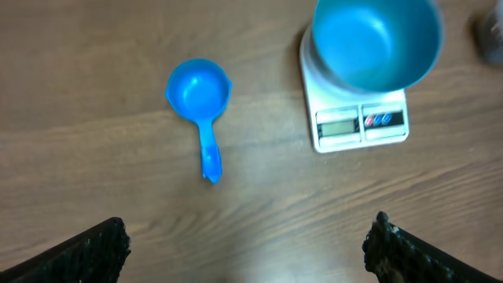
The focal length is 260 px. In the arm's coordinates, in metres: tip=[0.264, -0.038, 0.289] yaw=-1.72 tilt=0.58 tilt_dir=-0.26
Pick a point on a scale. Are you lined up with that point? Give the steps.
Scale: pixel (358, 120)
Going straight down, the gripper lands at: (237, 188)
Error right in the picture ≈ 0.185 m
Error up in the picture ≈ 0.105 m
Picture right, in the arm's axes = (cos(yaw), sin(yaw)) = (cos(-1.72), sin(-1.72)) = (-0.149, -0.989)
Picture up, in the arm's axes = (-sin(yaw), cos(yaw)) = (0.989, -0.149)
Move = error right · picture right + error up · picture up = 0.185 · (-0.149, -0.989) + 0.105 · (0.989, -0.149) = (0.076, -0.199) m
Target = tip + move = (0.264, -0.038) + (0.076, -0.199) = (0.340, -0.237) m
Length of the move = √(0.076² + (-0.199)²) = 0.213 m
Lined up (within 0.02 m)? 0.213 ≥ 0.02, so no
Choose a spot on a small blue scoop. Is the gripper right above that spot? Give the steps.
Small blue scoop: pixel (198, 91)
Going straight down, the gripper lands at: (237, 188)
Error right in the picture ≈ -0.061 m
Error up in the picture ≈ 0.146 m
Picture right, in the arm's axes = (cos(yaw), sin(yaw)) = (cos(-1.72), sin(-1.72)) = (-0.149, -0.989)
Picture up, in the arm's axes = (-sin(yaw), cos(yaw)) = (0.989, -0.149)
Move = error right · picture right + error up · picture up = -0.061 · (-0.149, -0.989) + 0.146 · (0.989, -0.149) = (0.153, 0.039) m
Target = tip + move = (0.264, -0.038) + (0.153, 0.039) = (0.417, 0.001) m
Length of the move = √(0.153² + 0.039²) = 0.158 m
Lined up (within 0.02 m)? 0.158 ≥ 0.02, so no
